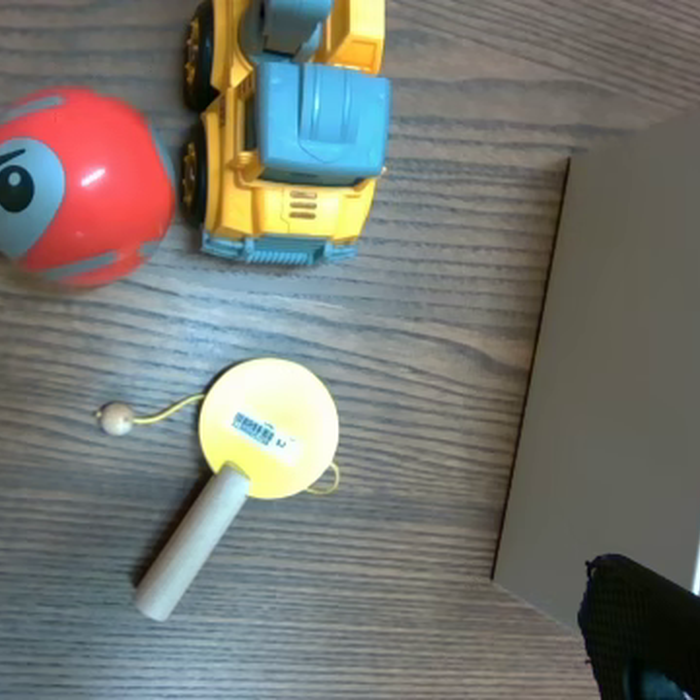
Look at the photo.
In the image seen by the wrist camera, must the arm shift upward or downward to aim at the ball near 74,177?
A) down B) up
B)
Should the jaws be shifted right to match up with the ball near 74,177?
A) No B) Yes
A)
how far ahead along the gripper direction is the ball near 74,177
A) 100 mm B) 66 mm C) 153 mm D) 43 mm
A)
